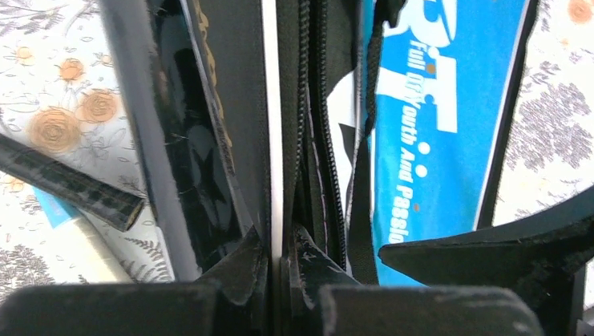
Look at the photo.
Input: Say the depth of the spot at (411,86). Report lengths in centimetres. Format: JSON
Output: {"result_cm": 37.2}
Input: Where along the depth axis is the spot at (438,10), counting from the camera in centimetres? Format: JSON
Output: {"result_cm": 39.2}
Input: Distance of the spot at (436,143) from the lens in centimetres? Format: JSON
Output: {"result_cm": 37.1}
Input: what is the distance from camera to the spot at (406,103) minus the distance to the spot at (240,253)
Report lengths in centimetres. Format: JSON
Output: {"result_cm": 27.0}
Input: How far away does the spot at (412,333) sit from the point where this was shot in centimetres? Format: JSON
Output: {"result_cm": 3.1}
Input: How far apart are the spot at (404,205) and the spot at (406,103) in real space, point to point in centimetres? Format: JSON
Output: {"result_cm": 10.8}
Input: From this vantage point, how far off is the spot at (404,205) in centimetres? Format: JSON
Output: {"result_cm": 35.0}
